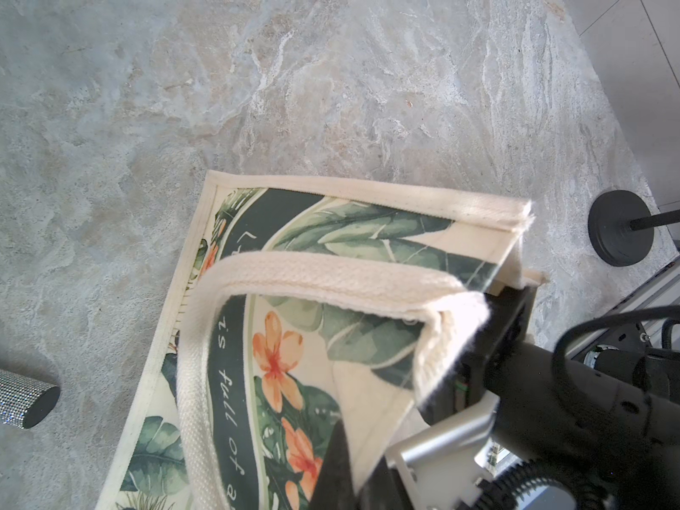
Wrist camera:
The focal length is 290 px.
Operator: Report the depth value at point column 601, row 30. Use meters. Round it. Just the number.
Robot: 0.50
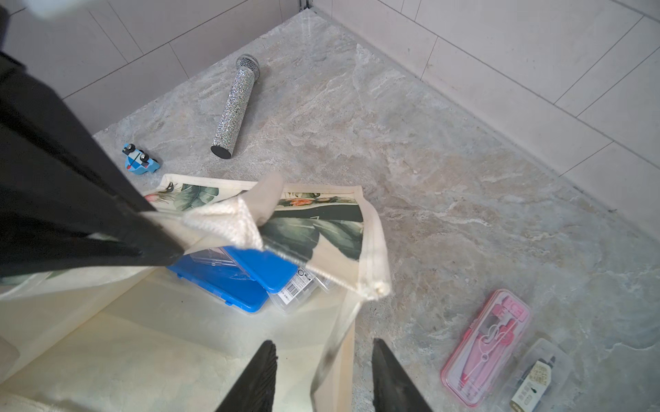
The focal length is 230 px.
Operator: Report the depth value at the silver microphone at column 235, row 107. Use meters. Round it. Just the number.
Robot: 0.47
